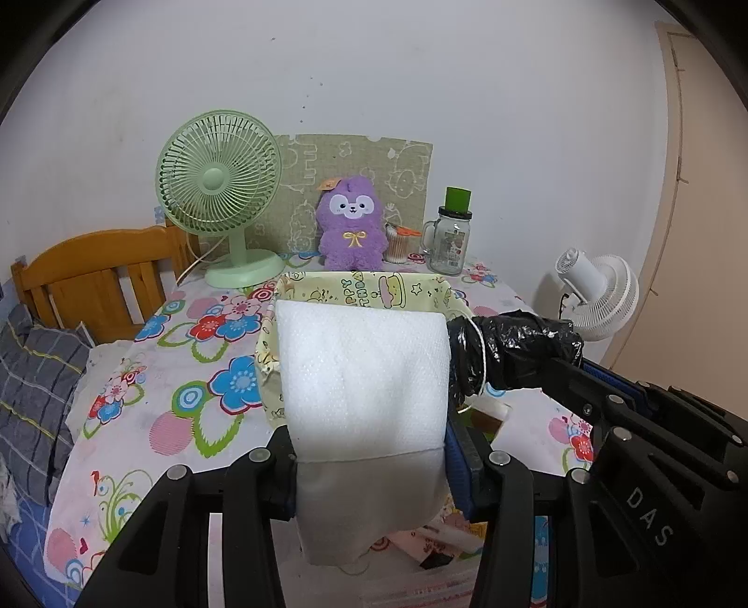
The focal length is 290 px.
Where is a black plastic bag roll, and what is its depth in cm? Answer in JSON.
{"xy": [514, 351], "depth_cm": 12.8}
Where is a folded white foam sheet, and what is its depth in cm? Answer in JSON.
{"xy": [365, 388], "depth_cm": 8.7}
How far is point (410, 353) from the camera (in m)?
0.098
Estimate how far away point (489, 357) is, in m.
0.130
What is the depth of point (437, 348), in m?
0.105
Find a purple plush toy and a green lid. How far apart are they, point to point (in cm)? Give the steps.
Purple plush toy: at (353, 229), depth ≈ 54.1 cm
Green lid: at (458, 200), depth ≈ 53.0 cm
Difference in the image plane ≈ 22.1 cm
Depth difference = 54.1 − 53.0 = 1.1 cm
Distance = √(difference in the image plane² + depth difference²) = √(22.1² + 1.1²) = 22.1 cm
